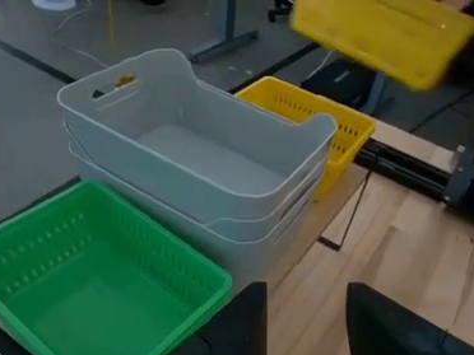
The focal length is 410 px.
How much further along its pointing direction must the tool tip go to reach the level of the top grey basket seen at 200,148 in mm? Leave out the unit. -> 320
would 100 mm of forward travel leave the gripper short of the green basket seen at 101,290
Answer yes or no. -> yes
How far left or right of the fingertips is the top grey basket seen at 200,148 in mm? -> left 86
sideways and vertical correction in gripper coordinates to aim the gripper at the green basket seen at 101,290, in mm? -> left 151 and down 101
